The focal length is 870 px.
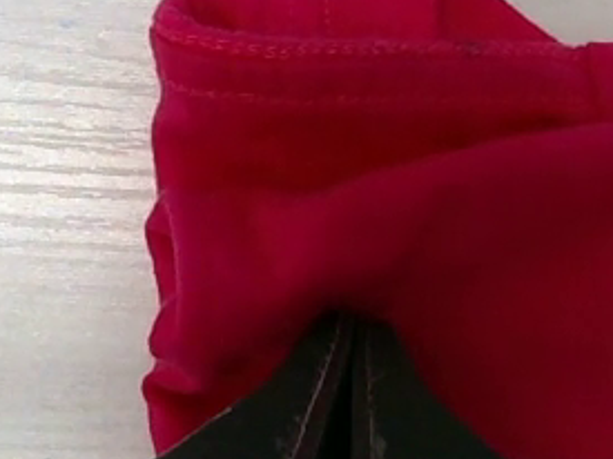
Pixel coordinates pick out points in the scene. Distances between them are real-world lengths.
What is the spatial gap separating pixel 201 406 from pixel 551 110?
0.074 m

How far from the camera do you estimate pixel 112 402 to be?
0.518 ft

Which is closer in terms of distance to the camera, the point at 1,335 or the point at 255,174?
the point at 255,174

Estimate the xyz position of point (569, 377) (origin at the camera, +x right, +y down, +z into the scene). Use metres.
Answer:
(0.045, 0.025, 0.145)

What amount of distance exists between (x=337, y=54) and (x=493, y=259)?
0.041 m

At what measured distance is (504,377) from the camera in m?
0.144

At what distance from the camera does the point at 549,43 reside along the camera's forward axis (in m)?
0.153

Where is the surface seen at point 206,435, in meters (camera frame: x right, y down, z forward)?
(-0.010, 0.022, 0.093)

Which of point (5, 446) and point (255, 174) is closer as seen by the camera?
point (255, 174)

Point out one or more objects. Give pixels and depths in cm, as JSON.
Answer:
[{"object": "stitched hem", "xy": [355, 45], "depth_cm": 12.9}]

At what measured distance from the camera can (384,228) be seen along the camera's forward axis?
13.1cm

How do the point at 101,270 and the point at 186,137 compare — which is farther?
the point at 101,270

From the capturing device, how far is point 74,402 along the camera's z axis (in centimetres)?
15.8

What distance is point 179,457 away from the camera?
8.7 centimetres

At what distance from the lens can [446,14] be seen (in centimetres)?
14.6

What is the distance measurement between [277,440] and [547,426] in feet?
0.236

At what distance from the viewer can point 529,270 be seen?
5.51 inches
